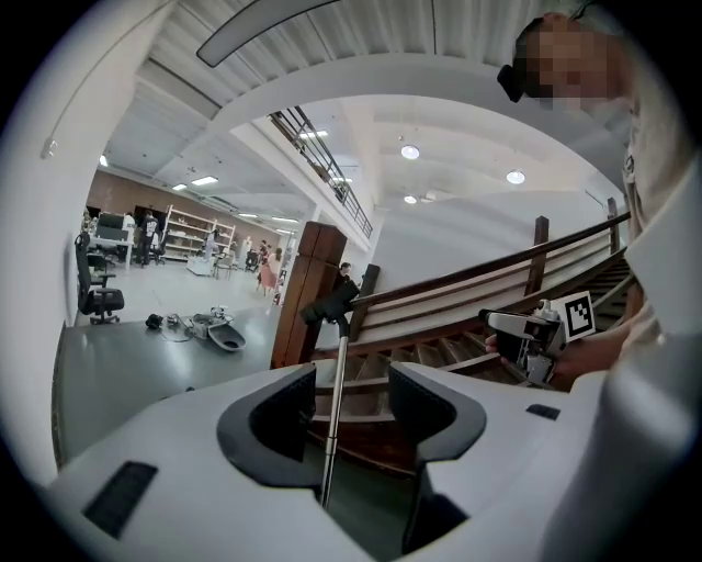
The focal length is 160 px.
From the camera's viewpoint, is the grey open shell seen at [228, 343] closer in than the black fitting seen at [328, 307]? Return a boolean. False
